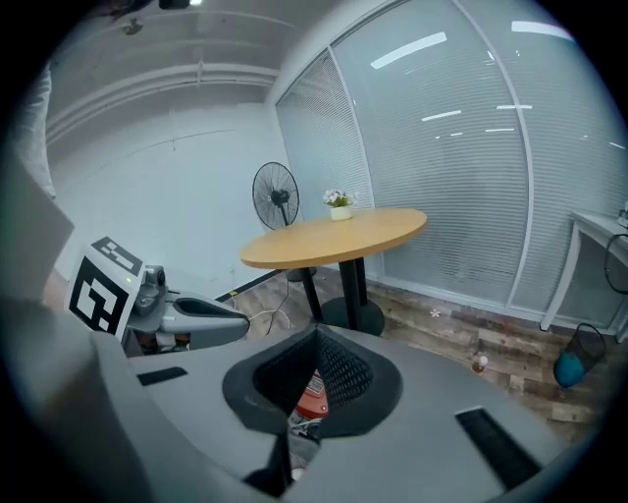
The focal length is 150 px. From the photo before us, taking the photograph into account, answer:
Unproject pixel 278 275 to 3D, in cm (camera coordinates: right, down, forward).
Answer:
(-58.7, 34.1, 216.4)

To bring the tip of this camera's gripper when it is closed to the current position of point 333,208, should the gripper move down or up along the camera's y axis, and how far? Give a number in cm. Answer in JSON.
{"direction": "up", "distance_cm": 30.6}

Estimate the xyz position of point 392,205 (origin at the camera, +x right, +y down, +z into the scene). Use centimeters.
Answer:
(59.2, -36.9, 105.3)

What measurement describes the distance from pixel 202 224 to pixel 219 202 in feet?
1.067

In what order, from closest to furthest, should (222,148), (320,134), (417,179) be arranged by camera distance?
(417,179) → (320,134) → (222,148)

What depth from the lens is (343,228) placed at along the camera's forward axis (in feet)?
2.026

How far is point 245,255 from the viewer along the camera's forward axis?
0.561 m

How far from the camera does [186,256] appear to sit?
1.408m

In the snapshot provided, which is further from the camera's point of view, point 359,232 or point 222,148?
point 222,148

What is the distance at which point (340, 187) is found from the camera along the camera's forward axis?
134.4cm

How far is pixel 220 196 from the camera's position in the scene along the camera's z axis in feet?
5.016

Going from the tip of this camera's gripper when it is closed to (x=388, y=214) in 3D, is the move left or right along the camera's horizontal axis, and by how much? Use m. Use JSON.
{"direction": "right", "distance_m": 0.375}

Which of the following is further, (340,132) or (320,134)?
(320,134)

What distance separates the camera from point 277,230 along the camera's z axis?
1069 mm

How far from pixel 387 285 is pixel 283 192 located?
152.3 centimetres

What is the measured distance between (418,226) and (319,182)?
133.3 cm

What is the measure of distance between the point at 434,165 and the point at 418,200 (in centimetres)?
26.1

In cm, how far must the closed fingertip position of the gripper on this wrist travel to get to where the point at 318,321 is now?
113.1

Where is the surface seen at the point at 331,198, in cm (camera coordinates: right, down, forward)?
(8.0, -31.2, 82.1)

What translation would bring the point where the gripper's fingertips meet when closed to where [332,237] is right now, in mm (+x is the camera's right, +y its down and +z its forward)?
(61, -110, 424)

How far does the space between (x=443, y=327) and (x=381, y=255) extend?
0.788 metres

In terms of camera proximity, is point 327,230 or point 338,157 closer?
point 327,230

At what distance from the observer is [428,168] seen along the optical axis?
0.745 m

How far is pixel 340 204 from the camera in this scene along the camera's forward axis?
801 millimetres

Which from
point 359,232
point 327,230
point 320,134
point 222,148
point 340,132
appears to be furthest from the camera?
point 222,148

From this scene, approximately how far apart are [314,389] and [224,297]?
185.6cm

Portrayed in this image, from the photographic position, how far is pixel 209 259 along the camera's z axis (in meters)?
1.576
